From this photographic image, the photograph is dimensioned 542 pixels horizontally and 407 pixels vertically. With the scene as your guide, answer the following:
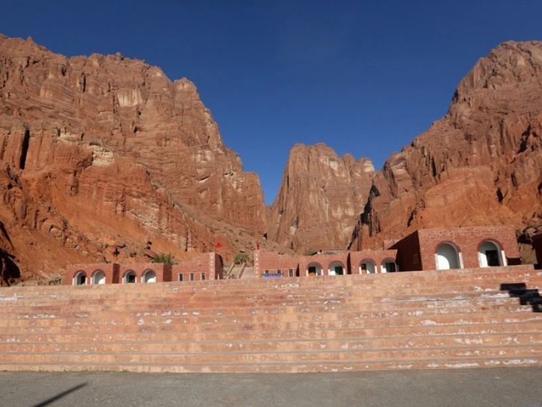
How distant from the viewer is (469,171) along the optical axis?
6952 cm

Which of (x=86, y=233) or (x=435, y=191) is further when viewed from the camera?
(x=435, y=191)

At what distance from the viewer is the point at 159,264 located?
28055mm

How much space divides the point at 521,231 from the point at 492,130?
1356 inches

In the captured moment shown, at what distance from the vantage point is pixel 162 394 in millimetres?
5730

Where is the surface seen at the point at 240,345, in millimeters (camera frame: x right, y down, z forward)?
(-678, 3082, 8036)

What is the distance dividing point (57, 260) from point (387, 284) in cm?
3477

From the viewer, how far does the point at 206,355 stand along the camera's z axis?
7627 millimetres

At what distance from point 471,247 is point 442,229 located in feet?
5.68

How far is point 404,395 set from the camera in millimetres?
5484

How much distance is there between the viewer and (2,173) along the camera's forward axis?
38739mm

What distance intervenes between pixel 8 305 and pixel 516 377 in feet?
41.6

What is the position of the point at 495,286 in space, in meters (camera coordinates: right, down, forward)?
(5.93, 2.19, 10.24)

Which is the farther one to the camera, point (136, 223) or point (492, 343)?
point (136, 223)

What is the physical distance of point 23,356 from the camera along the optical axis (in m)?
7.97

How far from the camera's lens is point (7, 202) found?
1444 inches

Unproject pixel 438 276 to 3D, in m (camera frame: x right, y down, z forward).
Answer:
(4.82, 2.12, 11.10)

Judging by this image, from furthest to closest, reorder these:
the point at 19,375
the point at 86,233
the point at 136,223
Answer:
1. the point at 136,223
2. the point at 86,233
3. the point at 19,375

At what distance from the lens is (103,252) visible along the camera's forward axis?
42.1 m

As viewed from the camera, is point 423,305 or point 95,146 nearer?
point 423,305

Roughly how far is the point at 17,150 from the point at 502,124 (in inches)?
3229

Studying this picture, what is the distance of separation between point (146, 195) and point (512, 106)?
73202 mm

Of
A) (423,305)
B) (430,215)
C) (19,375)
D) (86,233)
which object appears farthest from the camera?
(430,215)
